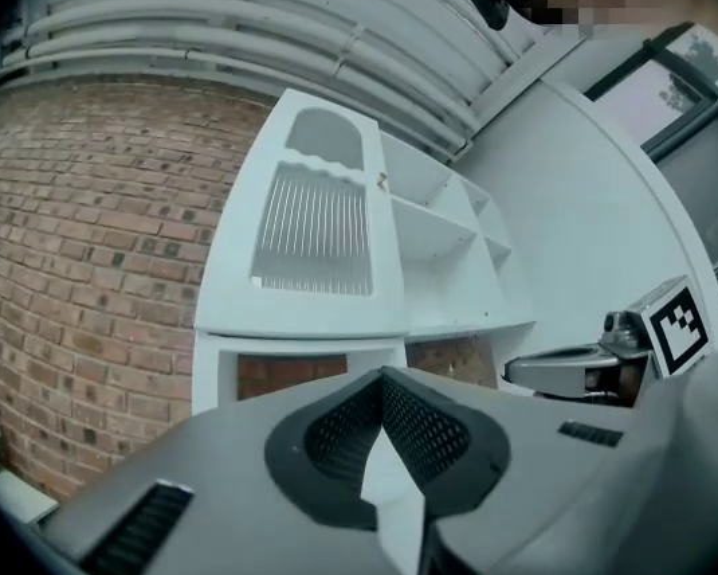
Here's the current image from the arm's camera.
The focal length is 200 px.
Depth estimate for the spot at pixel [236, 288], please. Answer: ~9.5 inches.
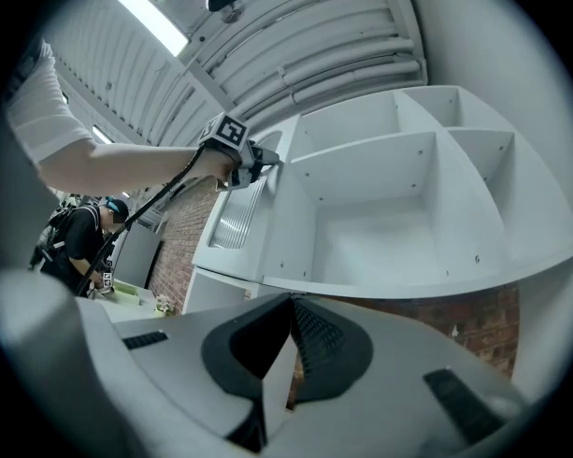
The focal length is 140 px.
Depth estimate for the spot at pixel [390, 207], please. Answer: ~16.2 inches.
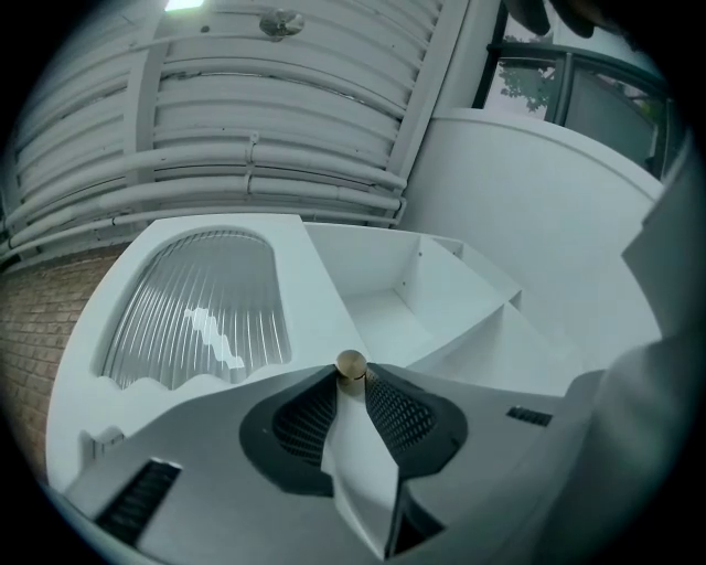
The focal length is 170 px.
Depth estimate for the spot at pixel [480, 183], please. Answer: ~30.5 inches.
